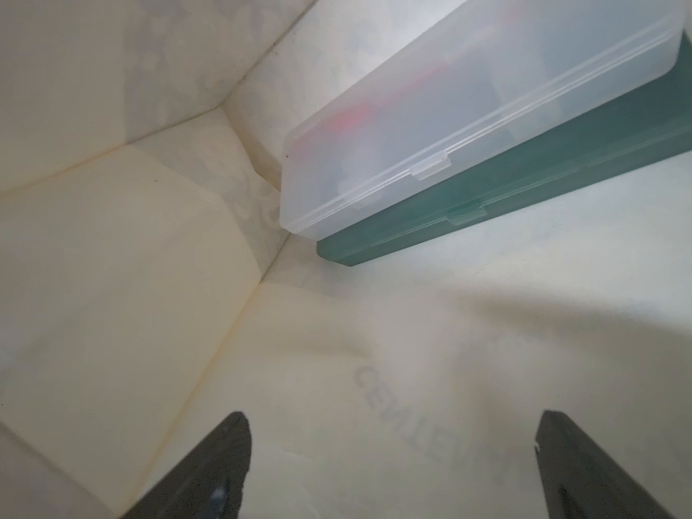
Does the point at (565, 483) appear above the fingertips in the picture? No.
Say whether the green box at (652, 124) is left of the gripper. no
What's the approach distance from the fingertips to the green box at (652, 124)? 6.6 centimeters or so.
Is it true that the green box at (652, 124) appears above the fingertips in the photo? Yes.
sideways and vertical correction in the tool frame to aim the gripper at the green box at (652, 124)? Move 9.3 centimeters right and 6.2 centimeters up.
